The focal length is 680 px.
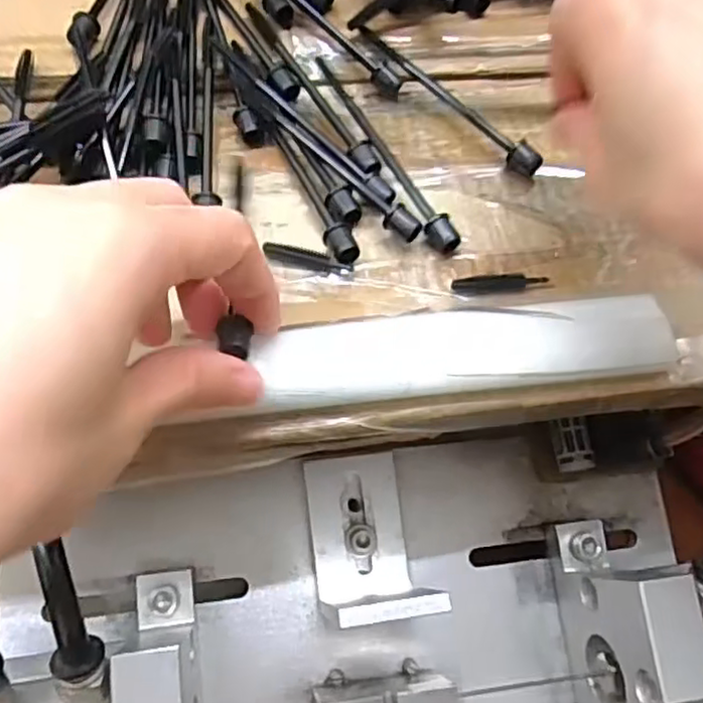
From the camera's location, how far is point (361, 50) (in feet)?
0.95

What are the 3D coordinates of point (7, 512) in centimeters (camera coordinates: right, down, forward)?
(-5.8, 2.7, 11.4)

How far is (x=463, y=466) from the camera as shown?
0.29 m

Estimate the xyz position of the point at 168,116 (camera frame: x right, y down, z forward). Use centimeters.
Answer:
(-6.9, -8.8, 25.5)

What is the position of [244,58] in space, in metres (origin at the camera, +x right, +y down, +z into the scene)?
(-0.045, -0.122, 0.281)

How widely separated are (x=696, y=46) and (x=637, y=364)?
99mm

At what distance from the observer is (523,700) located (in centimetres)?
27.1

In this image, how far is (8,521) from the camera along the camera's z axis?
0.11 meters

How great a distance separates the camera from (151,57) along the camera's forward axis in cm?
26.6

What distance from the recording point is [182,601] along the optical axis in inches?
9.89

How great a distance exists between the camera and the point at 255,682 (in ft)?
0.85

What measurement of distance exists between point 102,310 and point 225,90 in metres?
0.17

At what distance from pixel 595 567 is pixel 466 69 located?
218 millimetres

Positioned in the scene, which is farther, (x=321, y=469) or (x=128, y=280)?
(x=321, y=469)

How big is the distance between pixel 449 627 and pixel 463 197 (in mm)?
172

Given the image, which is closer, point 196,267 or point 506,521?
point 196,267

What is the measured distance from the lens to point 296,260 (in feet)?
0.80

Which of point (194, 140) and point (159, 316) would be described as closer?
point (159, 316)

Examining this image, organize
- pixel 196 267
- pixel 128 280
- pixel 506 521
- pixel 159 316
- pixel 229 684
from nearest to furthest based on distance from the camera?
pixel 128 280
pixel 196 267
pixel 159 316
pixel 229 684
pixel 506 521

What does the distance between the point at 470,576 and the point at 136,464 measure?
15.0 cm

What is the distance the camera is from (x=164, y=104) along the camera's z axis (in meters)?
0.26

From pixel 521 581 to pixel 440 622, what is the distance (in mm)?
39

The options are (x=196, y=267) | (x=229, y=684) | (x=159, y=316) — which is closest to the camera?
(x=196, y=267)
